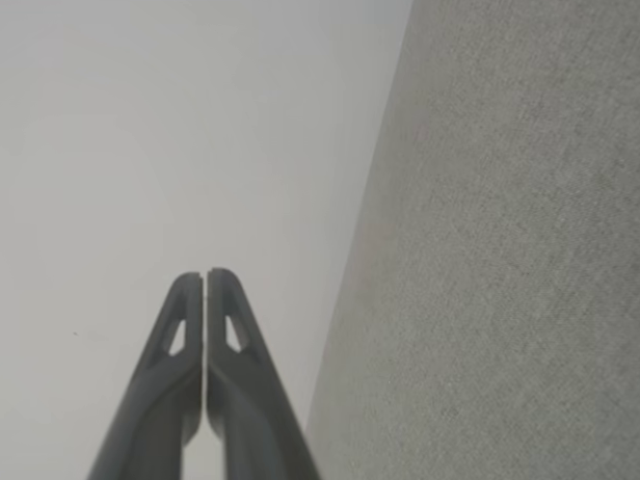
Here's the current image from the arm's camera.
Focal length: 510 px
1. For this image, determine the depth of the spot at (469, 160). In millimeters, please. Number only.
290
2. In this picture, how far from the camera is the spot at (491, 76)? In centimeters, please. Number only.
27.0
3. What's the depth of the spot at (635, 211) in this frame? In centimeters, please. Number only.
18.9
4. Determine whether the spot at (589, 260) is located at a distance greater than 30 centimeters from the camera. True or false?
False.
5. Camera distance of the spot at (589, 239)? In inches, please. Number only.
8.2
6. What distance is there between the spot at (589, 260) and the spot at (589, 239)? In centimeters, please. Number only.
0.7
